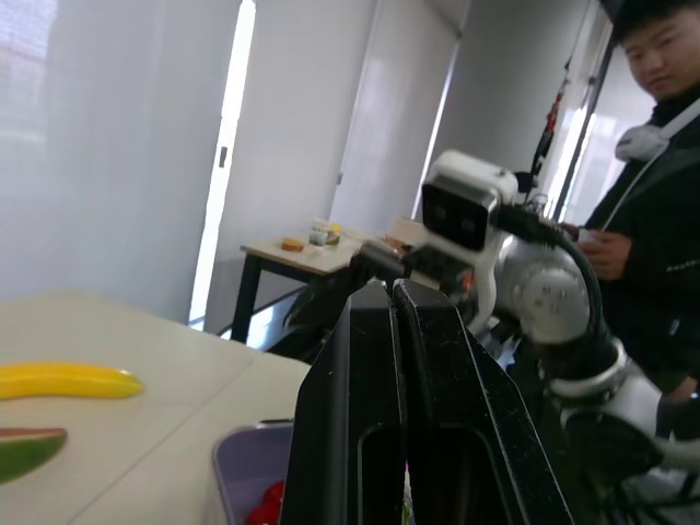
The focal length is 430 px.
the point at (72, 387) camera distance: 0.470 m
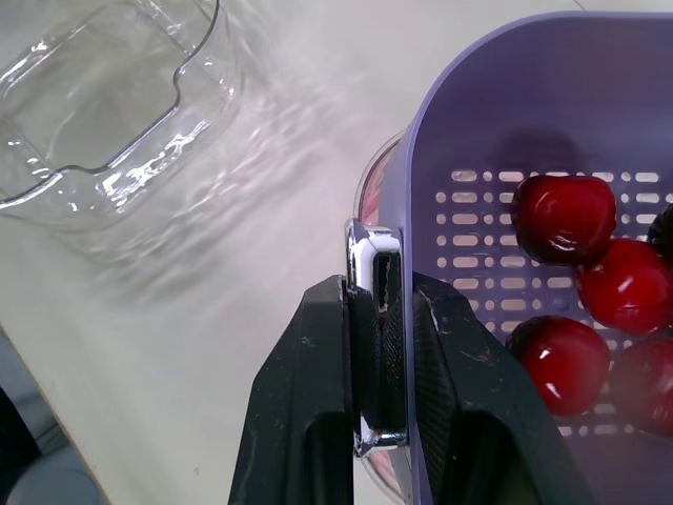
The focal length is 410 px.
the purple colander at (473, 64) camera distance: 0.088 m
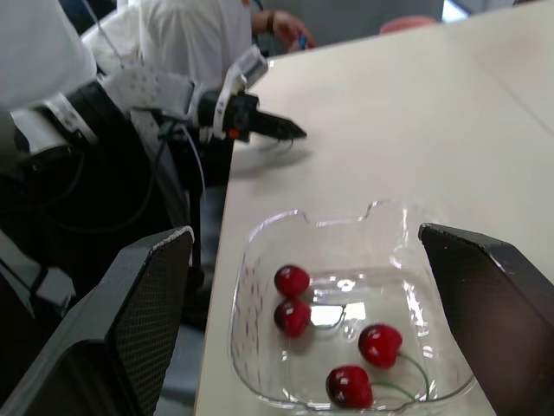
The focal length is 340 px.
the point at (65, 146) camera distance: 0.390 m
